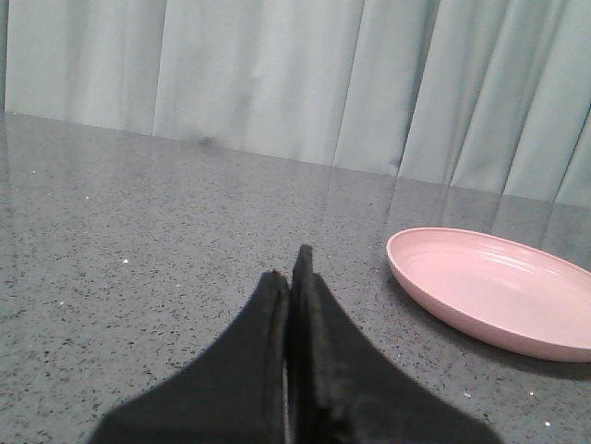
<question>depth from camera for the spot at [74, 126]
Answer in a sentence.</question>
<answer>The spot at [74, 126] has a depth from the camera of 77.2 cm.</answer>
<question>depth from camera for the spot at [78, 370]
Answer in a sentence.</question>
<answer>The spot at [78, 370] has a depth from the camera of 23.7 cm.</answer>
<question>depth from camera for the spot at [319, 309]
Answer in a sentence.</question>
<answer>The spot at [319, 309] has a depth from the camera of 9.8 cm.</answer>
<question>depth from camera for the spot at [193, 28]
Answer in a sentence.</question>
<answer>The spot at [193, 28] has a depth from the camera of 73.0 cm.</answer>
<question>depth from camera for the spot at [113, 122]
Answer in a sentence.</question>
<answer>The spot at [113, 122] has a depth from the camera of 78.7 cm.</answer>
<question>depth from camera for the spot at [471, 192]
Answer in a sentence.</question>
<answer>The spot at [471, 192] has a depth from the camera of 78.4 cm.</answer>
